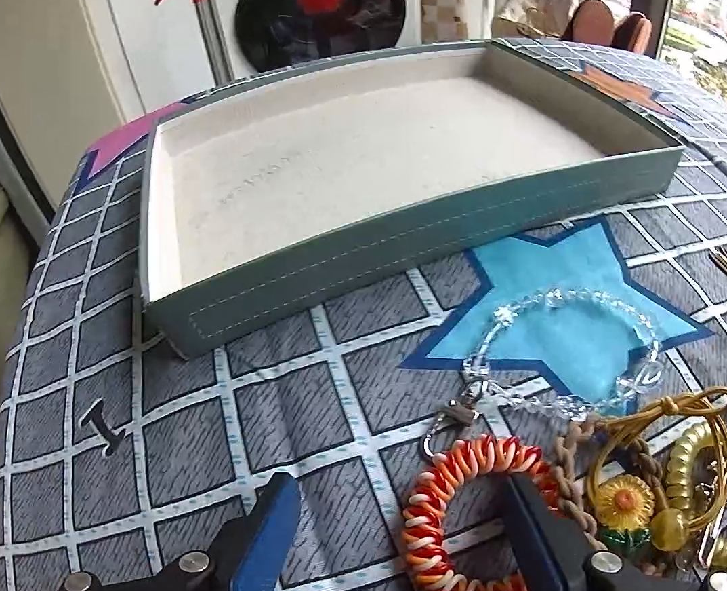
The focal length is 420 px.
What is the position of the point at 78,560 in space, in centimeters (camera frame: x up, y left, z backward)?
(-9.3, 11.5, -10.9)

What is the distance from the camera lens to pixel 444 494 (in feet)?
0.358

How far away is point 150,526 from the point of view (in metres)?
0.117

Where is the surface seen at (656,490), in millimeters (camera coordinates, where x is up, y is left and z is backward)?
(-59, -94, -99)

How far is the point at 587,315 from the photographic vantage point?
153 millimetres

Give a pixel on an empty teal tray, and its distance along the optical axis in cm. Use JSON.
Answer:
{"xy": [435, 226], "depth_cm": 16.3}

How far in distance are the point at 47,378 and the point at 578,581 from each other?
234 millimetres

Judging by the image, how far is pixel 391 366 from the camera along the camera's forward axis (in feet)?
0.482

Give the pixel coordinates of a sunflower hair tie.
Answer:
(622,506)

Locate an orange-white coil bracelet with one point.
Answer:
[463,539]

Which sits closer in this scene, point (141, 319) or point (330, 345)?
point (330, 345)

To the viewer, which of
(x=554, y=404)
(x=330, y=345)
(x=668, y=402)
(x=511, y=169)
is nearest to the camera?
(x=668, y=402)

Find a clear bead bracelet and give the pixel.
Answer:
(570,355)

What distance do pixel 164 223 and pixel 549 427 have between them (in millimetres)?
201

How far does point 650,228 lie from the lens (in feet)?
0.619

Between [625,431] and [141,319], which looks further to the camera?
[141,319]

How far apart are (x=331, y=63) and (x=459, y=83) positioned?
10.9 centimetres

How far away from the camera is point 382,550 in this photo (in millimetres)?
105

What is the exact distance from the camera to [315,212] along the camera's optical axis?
0.681 ft

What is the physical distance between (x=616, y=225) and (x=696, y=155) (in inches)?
6.73

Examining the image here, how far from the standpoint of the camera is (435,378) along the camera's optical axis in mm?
142
